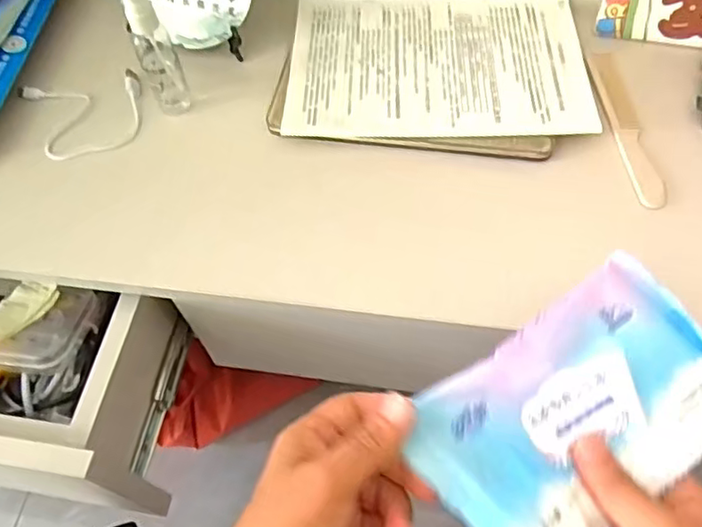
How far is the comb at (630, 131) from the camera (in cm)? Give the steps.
Edge pixels: (595, 52), (658, 209)
True span ≈ 14.3 cm
Span in pixels = √((658 − 595)² + (209 − 52)²) = 169 px
Focal length ≈ 610 px
Depth = focal length × true span ÷ span in pixels = 610 × 14.3 ÷ 169 = 51.6 cm
